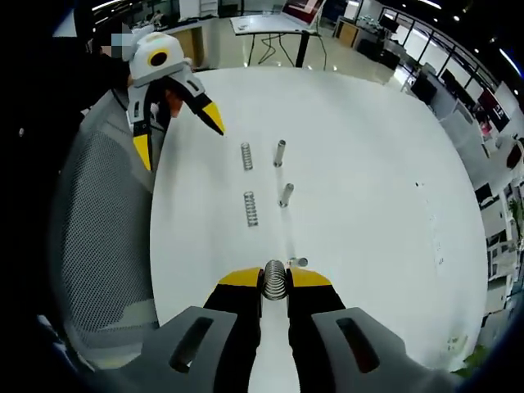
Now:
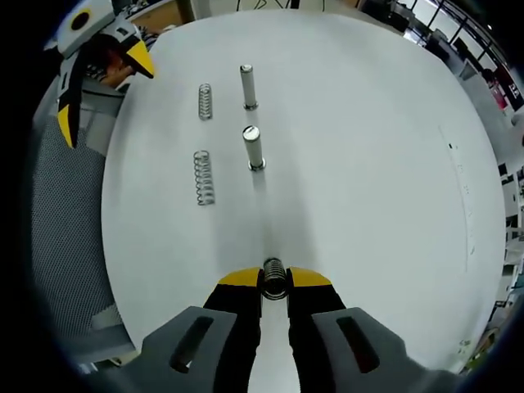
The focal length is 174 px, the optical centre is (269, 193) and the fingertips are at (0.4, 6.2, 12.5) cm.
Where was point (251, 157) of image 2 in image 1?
[282, 197]
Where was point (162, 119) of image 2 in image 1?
[210, 162]
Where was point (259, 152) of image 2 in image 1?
[289, 197]
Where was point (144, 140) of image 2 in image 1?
[194, 176]
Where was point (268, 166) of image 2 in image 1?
[290, 204]
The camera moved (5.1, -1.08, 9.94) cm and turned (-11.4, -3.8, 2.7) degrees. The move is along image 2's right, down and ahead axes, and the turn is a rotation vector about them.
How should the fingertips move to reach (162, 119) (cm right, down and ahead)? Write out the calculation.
In image 1: (210, 162)
Lens distortion: too large to triangulate
Depth ~ 17.9 cm
Right of the camera ~ -13.7 cm
Down from the camera ~ -9.5 cm
From the fingertips = (right, down, depth) - fingertips = (-13.7, -9.5, 17.9) - (0.4, 6.2, 12.5) = (-14.1, -15.7, 5.4) cm
Between the fingers? no
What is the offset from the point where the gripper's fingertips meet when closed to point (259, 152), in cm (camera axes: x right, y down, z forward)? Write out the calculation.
In image 1: (289, 197)
Lens distortion: small
With the camera's turn undone = (289, 197) rotated by (11.4, 3.8, -2.7) degrees = (301, 161)
Parallax in x = 301 - 259 = 42 px
Pixels from centre = 301 - 269 = 32 px
Depth = (focal length * move right - pixels from centre * move ahead) / parallax = (174 * 5.1 - 32 * 9.94) / 42 = (887.4 - 318.08) / 42 = 569.32 / 42 = 13.6 cm
Right of the camera = (x - centre x) * depth / focal length = (259 - 269) * 13.6 / 174 = -0.8 cm
Down from the camera = (y - centre y) * depth / focal length = (152 - 193) * 13.6 / 174 = -3.2 cm
From the fingertips = (right, down, depth) - fingertips = (-0.8, -3.2, 13.6) - (0.4, 6.2, 12.5) = (-1.2, -9.4, 1.1) cm
Between the fingers? no
